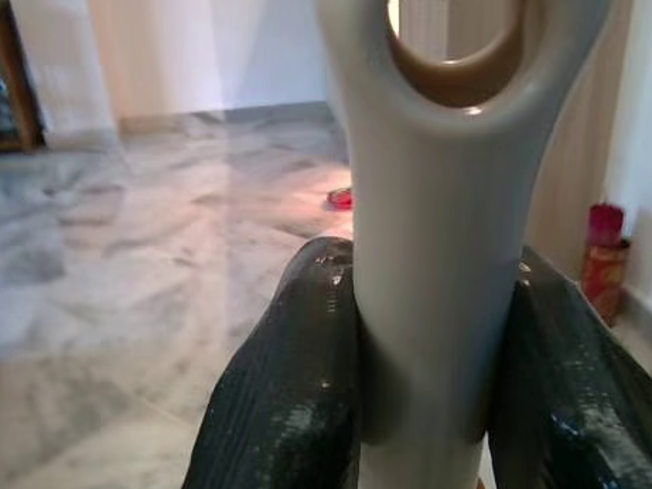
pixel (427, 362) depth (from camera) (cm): 7.0
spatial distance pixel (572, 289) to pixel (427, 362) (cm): 3.0
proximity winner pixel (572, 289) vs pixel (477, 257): pixel (477, 257)
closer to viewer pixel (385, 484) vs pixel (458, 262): pixel (458, 262)
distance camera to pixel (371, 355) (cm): 7.3
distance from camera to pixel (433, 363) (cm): 7.0
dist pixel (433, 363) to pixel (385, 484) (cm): 2.6
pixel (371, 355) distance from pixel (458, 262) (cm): 1.8
